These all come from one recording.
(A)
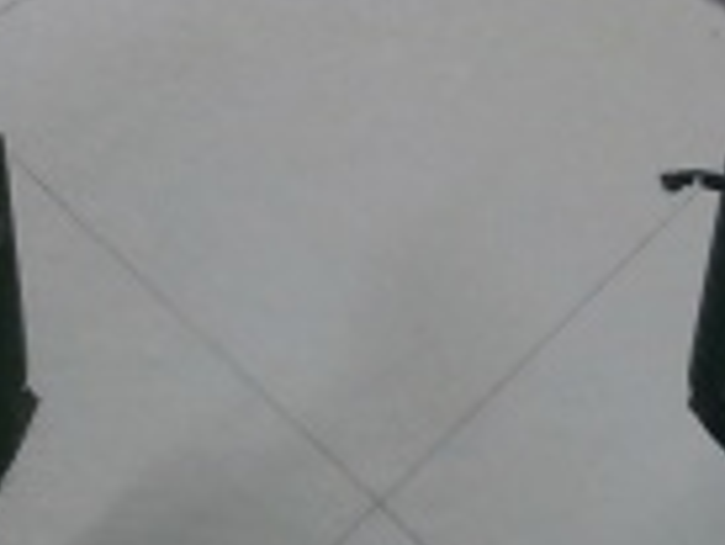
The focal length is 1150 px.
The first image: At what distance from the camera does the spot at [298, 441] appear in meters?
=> around 0.137 metres
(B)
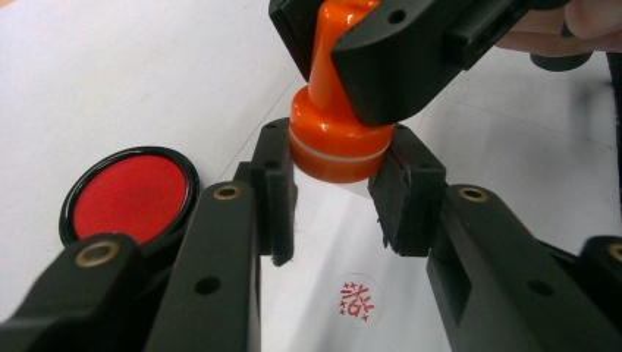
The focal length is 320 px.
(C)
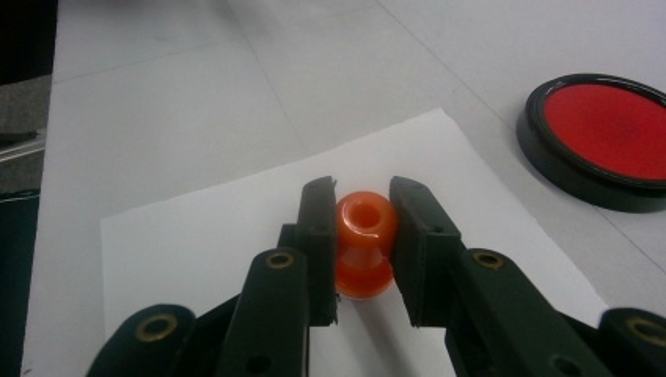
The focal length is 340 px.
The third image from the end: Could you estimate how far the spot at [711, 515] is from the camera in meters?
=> around 0.141 metres
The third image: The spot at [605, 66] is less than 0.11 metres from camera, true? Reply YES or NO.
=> NO
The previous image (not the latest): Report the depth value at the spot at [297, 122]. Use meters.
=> around 0.085 metres
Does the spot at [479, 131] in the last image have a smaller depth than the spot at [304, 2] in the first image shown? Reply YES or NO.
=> YES
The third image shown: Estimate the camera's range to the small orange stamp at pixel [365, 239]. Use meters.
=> around 0.090 metres
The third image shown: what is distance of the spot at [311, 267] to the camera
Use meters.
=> around 0.075 metres
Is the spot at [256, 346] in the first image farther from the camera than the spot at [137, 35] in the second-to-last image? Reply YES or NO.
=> NO
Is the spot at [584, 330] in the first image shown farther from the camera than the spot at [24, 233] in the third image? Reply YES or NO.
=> NO
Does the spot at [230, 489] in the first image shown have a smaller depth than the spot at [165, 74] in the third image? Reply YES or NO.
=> YES
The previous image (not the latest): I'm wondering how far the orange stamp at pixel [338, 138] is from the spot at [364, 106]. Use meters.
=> around 0.010 metres
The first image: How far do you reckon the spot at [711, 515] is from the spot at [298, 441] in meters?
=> around 0.051 metres
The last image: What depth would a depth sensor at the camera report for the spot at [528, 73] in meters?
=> around 0.179 metres
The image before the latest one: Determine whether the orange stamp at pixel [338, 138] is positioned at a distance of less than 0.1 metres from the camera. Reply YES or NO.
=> YES
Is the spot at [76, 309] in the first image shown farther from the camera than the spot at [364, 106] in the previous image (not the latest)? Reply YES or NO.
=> YES
